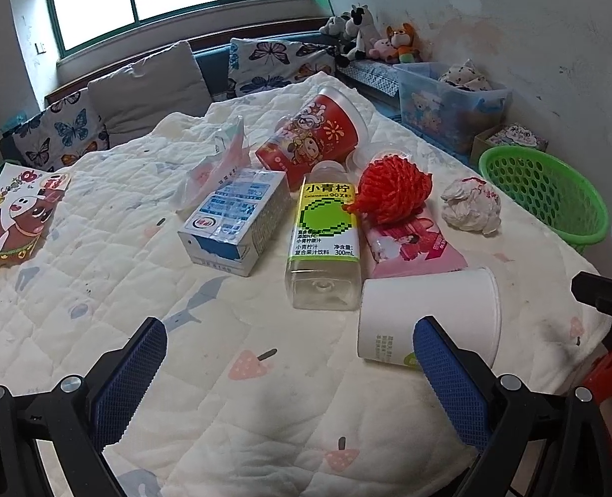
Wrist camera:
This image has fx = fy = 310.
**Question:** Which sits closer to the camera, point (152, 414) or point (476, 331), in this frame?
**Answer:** point (476, 331)

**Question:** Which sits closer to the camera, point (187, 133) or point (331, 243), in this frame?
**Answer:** point (331, 243)

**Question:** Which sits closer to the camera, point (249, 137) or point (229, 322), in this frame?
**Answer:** point (229, 322)

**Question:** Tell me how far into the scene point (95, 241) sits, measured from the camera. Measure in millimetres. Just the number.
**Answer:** 321

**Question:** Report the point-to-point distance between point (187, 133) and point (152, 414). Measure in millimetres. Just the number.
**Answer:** 483

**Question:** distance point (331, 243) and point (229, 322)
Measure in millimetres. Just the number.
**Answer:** 99

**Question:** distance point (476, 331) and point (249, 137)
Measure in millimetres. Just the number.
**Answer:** 441

